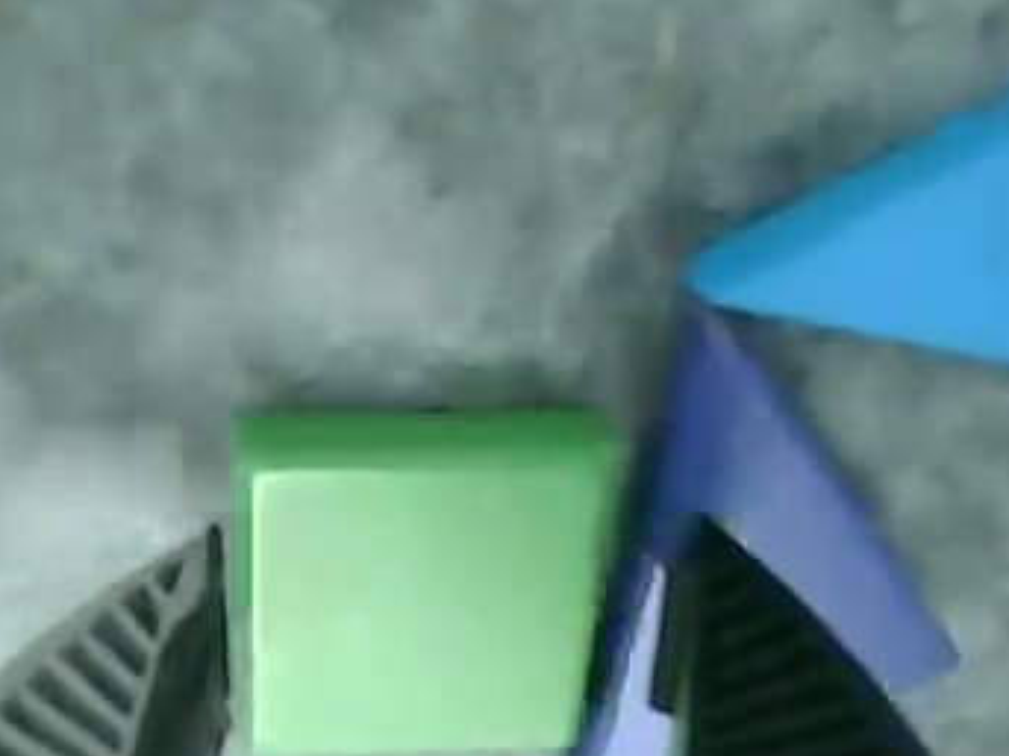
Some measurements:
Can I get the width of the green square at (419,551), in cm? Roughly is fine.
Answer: 3 cm
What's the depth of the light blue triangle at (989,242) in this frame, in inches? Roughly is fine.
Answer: 4 in
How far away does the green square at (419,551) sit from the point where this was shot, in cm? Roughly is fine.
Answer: 12 cm
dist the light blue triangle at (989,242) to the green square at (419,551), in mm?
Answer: 55 mm
